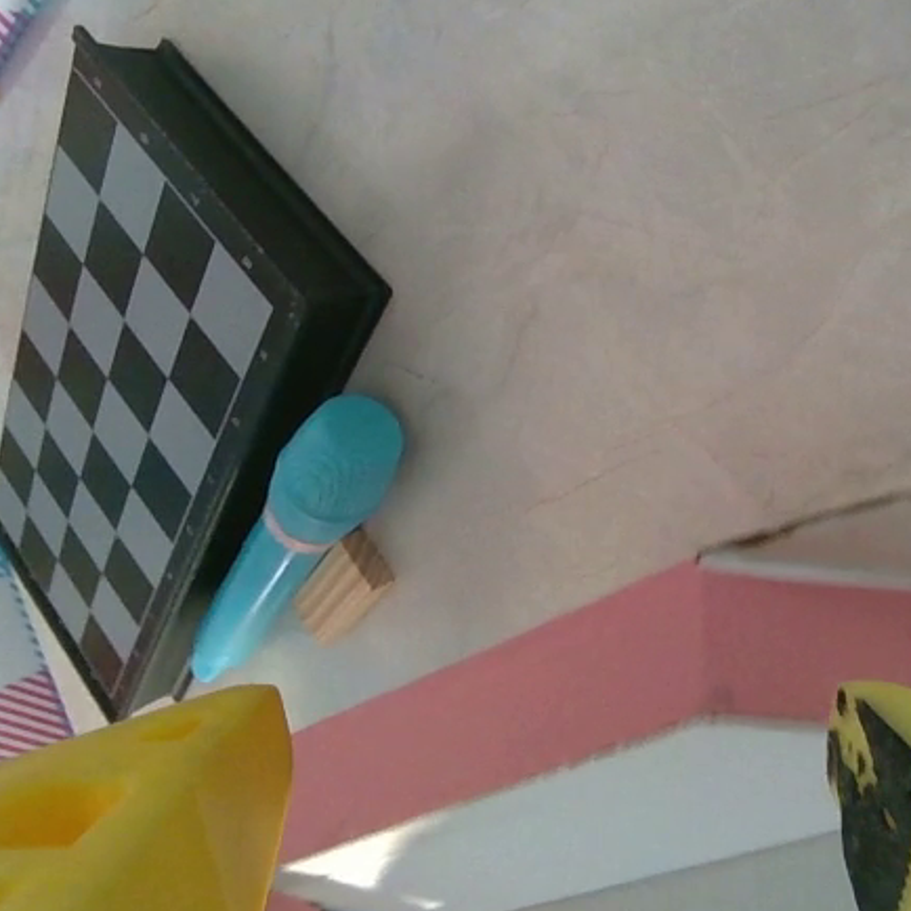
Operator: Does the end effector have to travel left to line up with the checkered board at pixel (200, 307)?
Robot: yep
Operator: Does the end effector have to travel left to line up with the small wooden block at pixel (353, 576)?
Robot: yep
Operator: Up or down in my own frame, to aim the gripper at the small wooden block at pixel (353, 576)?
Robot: down
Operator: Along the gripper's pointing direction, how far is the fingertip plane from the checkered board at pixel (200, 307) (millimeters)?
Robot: 263 millimeters
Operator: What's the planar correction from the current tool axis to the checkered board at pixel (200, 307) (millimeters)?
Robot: left: 147 millimeters and down: 39 millimeters
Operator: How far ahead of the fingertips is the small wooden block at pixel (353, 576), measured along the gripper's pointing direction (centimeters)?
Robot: 23.2 centimeters
